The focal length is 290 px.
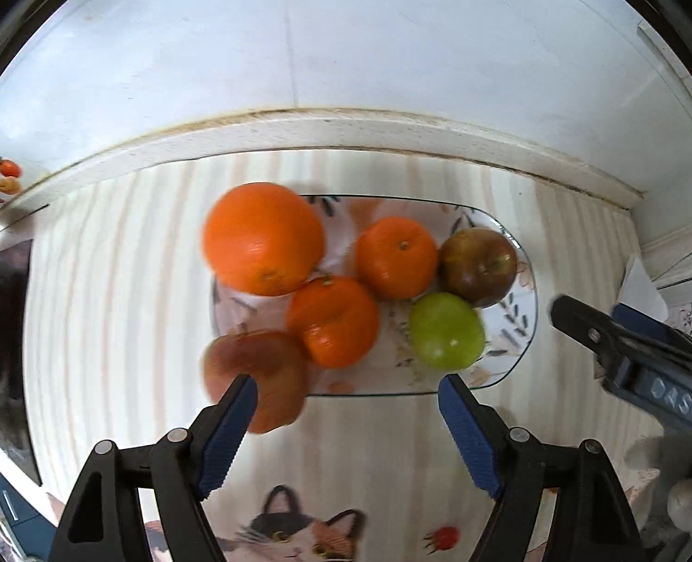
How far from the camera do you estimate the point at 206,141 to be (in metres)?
0.244

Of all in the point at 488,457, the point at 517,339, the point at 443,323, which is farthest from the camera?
the point at 517,339

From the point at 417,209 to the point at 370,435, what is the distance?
19.6 centimetres

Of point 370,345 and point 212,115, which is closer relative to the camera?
point 370,345

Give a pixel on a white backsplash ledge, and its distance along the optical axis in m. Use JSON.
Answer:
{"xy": [345, 130], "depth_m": 0.250}

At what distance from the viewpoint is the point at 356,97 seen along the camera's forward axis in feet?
0.728

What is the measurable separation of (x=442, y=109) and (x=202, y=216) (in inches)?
10.05

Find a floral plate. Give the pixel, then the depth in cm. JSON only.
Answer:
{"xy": [516, 356], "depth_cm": 20.5}

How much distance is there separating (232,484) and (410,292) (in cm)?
22.8

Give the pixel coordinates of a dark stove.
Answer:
(2, 352)

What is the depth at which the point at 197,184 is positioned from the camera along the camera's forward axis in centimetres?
25.9

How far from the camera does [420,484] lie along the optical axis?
0.653 feet

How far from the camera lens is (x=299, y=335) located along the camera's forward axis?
0.175m

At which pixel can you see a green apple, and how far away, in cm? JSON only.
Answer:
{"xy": [446, 331], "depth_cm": 17.8}

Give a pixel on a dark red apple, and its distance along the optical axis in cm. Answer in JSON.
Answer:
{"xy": [479, 266], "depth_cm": 18.5}

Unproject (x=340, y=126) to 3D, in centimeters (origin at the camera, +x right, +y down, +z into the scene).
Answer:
(-0.5, -14.9, 24.6)

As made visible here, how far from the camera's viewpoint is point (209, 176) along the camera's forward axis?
261 mm

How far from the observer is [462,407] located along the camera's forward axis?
0.090 meters

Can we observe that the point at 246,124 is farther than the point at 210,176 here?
No

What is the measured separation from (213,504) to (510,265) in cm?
33.2

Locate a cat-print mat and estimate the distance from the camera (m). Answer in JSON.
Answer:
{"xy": [298, 537], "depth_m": 0.180}

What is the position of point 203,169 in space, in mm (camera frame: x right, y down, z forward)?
(-152, -122, 263)

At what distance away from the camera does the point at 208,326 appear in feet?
0.739
